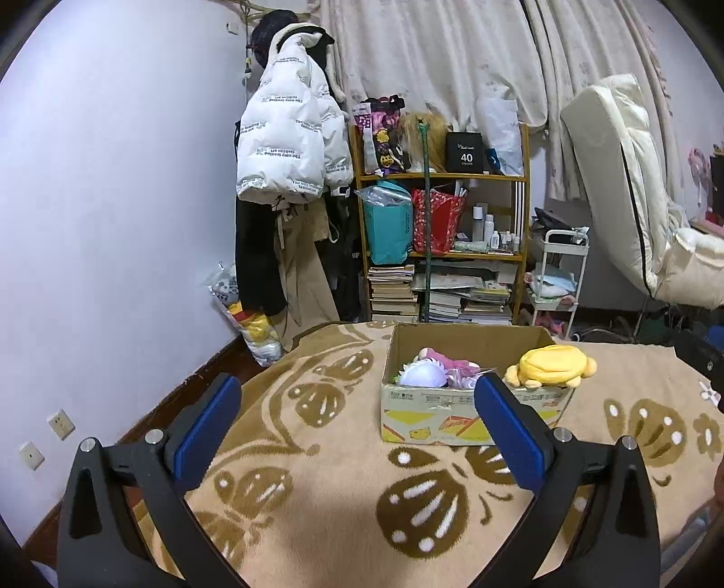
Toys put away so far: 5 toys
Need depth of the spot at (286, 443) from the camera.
0.357 metres
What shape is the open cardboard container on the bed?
Rectangular box
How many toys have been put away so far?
5 toys
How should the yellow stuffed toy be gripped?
Gently, around its soft body
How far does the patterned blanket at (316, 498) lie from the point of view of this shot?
0.270 metres
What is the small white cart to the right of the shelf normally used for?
It is used for holding and moving small household items.
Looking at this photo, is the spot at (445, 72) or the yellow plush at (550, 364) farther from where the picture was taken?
the spot at (445, 72)
